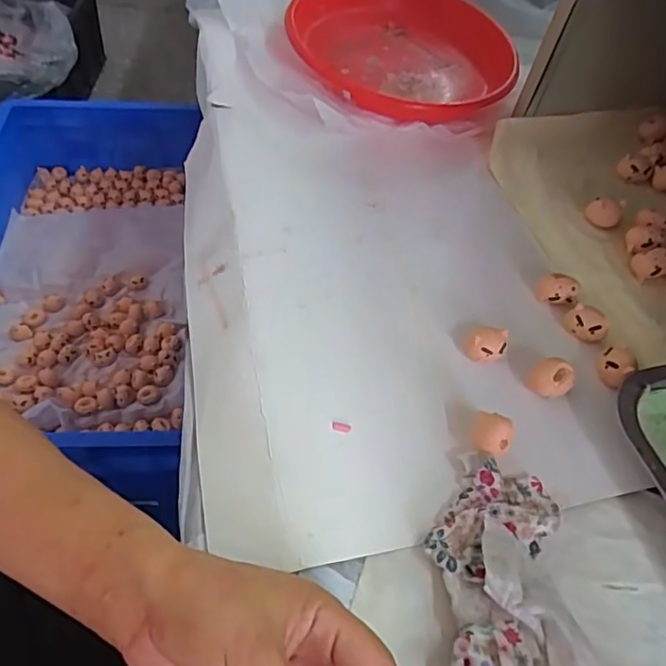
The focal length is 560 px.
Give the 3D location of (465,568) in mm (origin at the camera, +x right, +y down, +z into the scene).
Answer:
(75, 133, 322)

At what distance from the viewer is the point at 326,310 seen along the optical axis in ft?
1.407

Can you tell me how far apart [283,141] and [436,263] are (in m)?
0.178

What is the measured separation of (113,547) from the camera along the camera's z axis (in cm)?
26.1

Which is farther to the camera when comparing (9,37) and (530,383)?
(9,37)

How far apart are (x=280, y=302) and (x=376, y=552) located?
18.9 cm

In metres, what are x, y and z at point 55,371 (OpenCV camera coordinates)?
(-0.401, 0.055, 0.801)

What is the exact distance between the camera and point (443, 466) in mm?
361

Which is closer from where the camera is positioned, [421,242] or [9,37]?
[421,242]

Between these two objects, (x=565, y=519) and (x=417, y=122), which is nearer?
(x=565, y=519)

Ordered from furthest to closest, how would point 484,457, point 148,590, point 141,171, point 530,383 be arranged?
1. point 141,171
2. point 530,383
3. point 484,457
4. point 148,590

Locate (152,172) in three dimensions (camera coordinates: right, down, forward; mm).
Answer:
(-335, -297, 1035)

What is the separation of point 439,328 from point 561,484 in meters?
0.136

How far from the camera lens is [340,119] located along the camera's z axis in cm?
52.8

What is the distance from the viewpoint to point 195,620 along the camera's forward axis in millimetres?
233

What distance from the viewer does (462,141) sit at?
547 millimetres

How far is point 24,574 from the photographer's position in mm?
280

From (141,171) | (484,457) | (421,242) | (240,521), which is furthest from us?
(141,171)

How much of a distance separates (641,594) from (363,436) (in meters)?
0.182

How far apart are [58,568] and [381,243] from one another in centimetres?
32.6

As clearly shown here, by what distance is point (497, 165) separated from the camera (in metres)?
0.528

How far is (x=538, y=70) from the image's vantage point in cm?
51.1

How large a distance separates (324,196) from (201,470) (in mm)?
257
